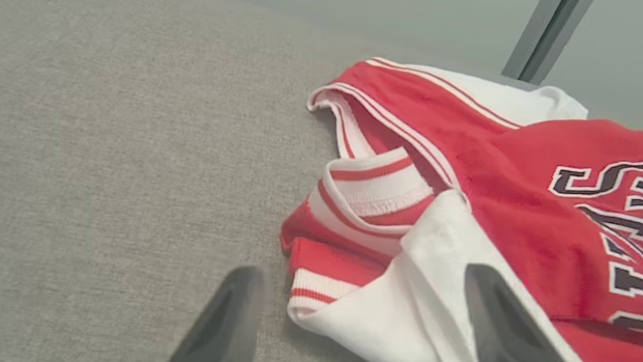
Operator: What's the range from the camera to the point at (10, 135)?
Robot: 22.2 centimetres
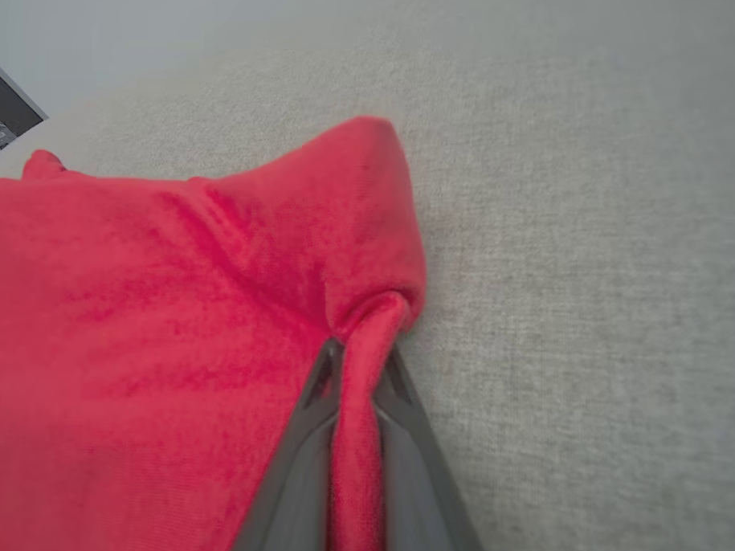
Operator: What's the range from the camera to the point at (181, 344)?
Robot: 10.6 centimetres
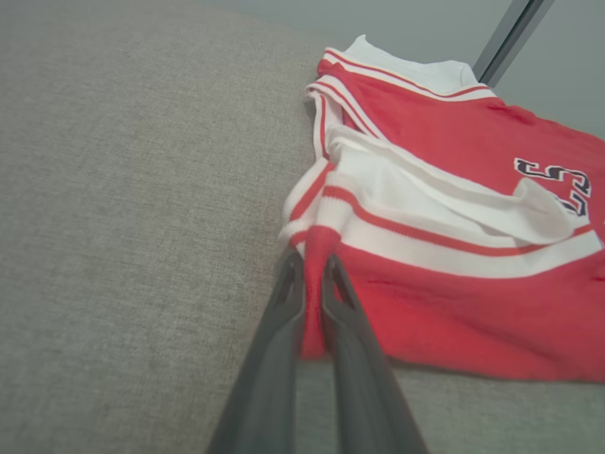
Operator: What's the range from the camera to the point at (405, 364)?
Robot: 11.7 centimetres
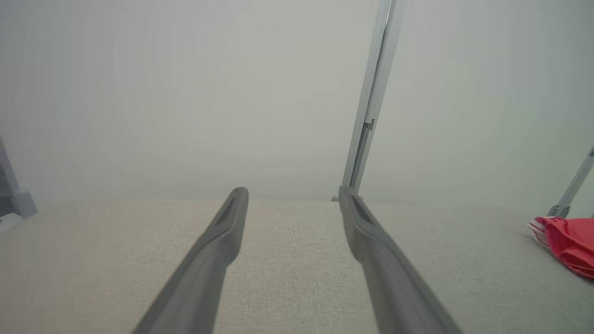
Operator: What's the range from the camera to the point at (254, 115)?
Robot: 62.1 centimetres
